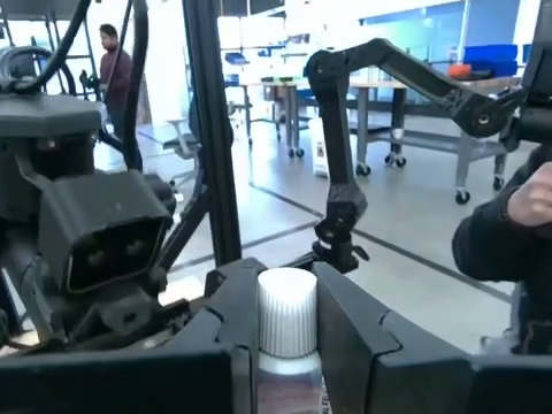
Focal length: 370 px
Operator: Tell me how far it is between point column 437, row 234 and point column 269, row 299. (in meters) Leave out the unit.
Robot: 2.88
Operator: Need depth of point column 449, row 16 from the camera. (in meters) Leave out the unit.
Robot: 4.25
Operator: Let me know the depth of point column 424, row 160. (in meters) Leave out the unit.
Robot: 4.52
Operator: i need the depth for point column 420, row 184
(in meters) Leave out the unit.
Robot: 3.74
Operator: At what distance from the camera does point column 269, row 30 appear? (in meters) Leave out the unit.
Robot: 5.00
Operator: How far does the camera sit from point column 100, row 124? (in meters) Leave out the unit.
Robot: 0.21
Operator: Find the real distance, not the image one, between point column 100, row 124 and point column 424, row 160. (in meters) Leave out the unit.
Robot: 4.72
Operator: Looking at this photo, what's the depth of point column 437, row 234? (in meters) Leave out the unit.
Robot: 2.73
